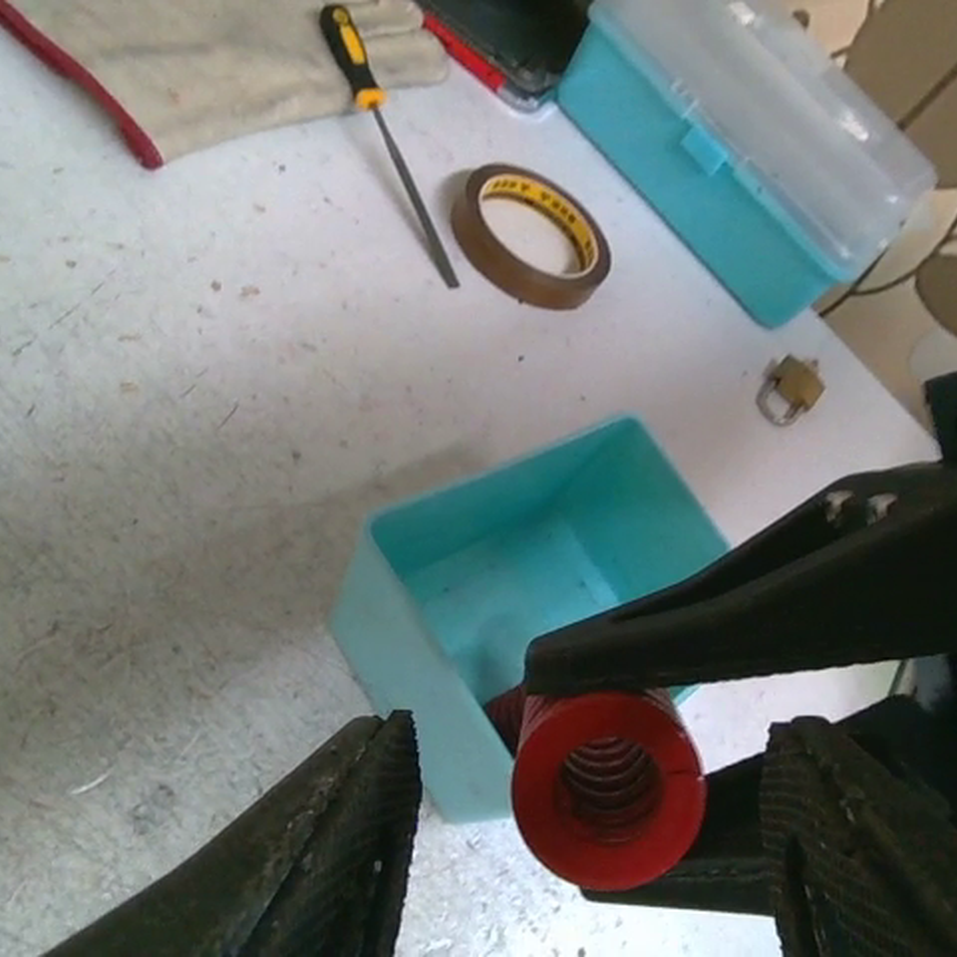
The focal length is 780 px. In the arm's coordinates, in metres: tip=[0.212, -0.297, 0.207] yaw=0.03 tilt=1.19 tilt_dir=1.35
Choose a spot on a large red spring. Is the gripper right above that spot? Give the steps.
Large red spring: at (609, 782)
Spot straight below the gripper: (548, 790)
Gap right in the image ≈ 0.010 m
Gap up in the image ≈ 0.004 m
Image right, in the arm's axes = (cos(yaw), sin(yaw)) = (cos(0.03), sin(0.03)) = (1.000, 0.030)
Image up, in the arm's axes = (-sin(yaw), cos(yaw)) = (-0.030, 1.000)
Move = gap right × image right + gap up × image up = 0.010 × (1.000, 0.030) + 0.004 × (-0.030, 1.000) = (0.010, 0.004) m
New position = tip + move = (0.212, -0.297) + (0.010, 0.004) = (0.222, -0.293) m
Length of the move = √(0.010² + 0.004²) = 0.011 m
Lined up (within 0.02 m)? 0.011 < 0.02, so yes
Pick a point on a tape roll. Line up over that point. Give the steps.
Tape roll: at (525, 234)
Spot straight below the gripper: (548, 790)
Gap right in the image ≈ 0.052 m, ignoring height (the point only appears left of the landing spot because of the viewpoint)
Gap up in the image ≈ 0.384 m
Image right, in the arm's axes = (cos(yaw), sin(yaw)) = (cos(0.03), sin(0.03)) = (1.000, 0.030)
Image up, in the arm's axes = (-sin(yaw), cos(yaw)) = (-0.030, 1.000)
Move = gap right × image right + gap up × image up = 0.052 × (1.000, 0.030) + 0.384 × (-0.030, 1.000) = (0.040, 0.386) m
New position = tip + move = (0.212, -0.297) + (0.040, 0.386) = (0.252, 0.089) m
Length of the move = √(0.040² + 0.386²) = 0.388 m
Lined up already (within 0.02 m)? 0.388 ≥ 0.02, so no
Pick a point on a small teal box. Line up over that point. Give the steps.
Small teal box: at (523, 579)
Spot straight below the gripper: (548, 790)
Gap right in the image ≈ 0.074 m, ignoring height (the point only appears left of the landing spot because of the viewpoint)
Gap up in the image ≈ 0.152 m
Image right, in the arm's axes = (cos(yaw), sin(yaw)) = (cos(0.03), sin(0.03)) = (1.000, 0.030)
Image up, in the arm's axes = (-sin(yaw), cos(yaw)) = (-0.030, 1.000)
Move = gap right × image right + gap up × image up = 0.074 × (1.000, 0.030) + 0.152 × (-0.030, 1.000) = (0.069, 0.154) m
New position = tip + move = (0.212, -0.297) + (0.069, 0.154) = (0.281, -0.143) m
Length of the move = √(0.069² + 0.154²) = 0.169 m
Lined up already (within 0.02 m)? 0.169 ≥ 0.02, so no
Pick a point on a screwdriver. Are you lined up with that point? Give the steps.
Screwdriver: at (393, 140)
Spot straight below the gripper: (548, 790)
Gap right in the image ≈ -0.038 m
Gap up in the image ≈ 0.411 m
Image right, in the arm's axes = (cos(yaw), sin(yaw)) = (cos(0.03), sin(0.03)) = (1.000, 0.030)
Image up, in the arm's axes = (-sin(yaw), cos(yaw)) = (-0.030, 1.000)
Move = gap right × image right + gap up × image up = -0.038 × (1.000, 0.030) + 0.411 × (-0.030, 1.000) = (-0.050, 0.410) m
New position = tip + move = (0.212, -0.297) + (-0.050, 0.410) = (0.162, 0.113) m
Length of the move = √((-0.050)² + 0.410²) = 0.413 m
Lined up (within 0.02 m)? 0.413 ≥ 0.02, so no
